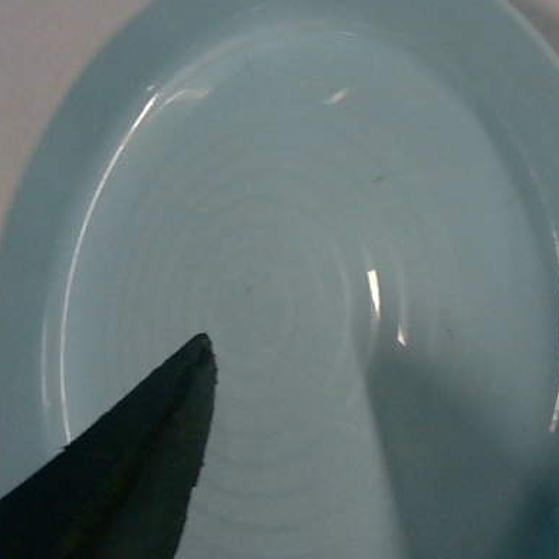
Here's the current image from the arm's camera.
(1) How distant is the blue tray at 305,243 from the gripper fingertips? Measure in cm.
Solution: 4.7 centimetres
